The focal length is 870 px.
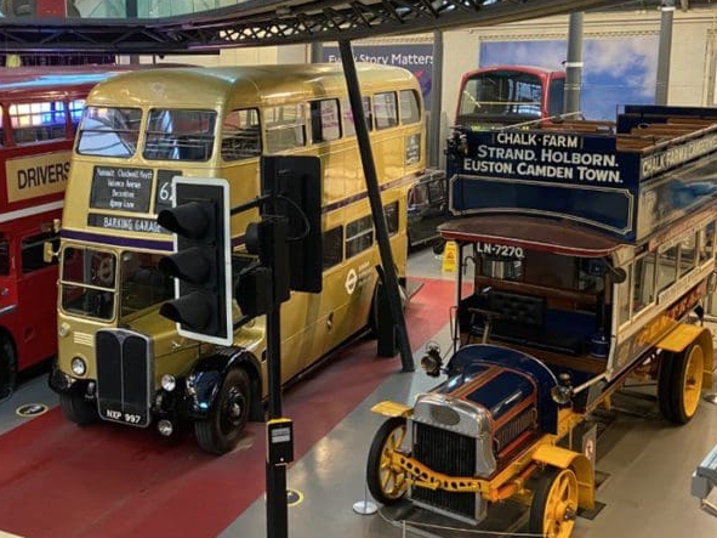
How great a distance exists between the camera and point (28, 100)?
1071 cm

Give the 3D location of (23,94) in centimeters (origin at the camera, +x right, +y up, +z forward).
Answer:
(-428, 223, 1063)

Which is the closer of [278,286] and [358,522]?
[278,286]

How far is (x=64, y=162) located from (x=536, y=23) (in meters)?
13.4

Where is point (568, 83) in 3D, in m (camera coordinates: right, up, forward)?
(3.70, 3.31, 15.84)

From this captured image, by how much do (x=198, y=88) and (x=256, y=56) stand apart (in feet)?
59.1

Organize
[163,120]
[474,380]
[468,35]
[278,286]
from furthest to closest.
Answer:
1. [468,35]
2. [163,120]
3. [474,380]
4. [278,286]

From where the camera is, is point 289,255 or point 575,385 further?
point 575,385

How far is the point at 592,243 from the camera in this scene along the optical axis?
7774 millimetres

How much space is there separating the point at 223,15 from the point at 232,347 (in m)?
6.48

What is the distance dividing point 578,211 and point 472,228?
3.15 ft

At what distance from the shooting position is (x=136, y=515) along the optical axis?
307 inches

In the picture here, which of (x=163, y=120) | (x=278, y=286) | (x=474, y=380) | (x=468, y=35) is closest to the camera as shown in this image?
(x=278, y=286)

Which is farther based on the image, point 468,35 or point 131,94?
point 468,35

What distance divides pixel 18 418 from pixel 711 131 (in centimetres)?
839

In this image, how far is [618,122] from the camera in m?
11.7

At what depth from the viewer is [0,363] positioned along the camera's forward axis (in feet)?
33.9

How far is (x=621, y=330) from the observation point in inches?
326

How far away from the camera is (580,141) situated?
26.7 ft

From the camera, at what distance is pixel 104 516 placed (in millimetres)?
7743

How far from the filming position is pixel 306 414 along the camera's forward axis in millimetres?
10036

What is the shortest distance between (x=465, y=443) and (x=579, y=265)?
2.33 meters

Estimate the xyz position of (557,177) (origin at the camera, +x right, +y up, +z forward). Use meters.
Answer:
(1.82, 0.85, 8.28)
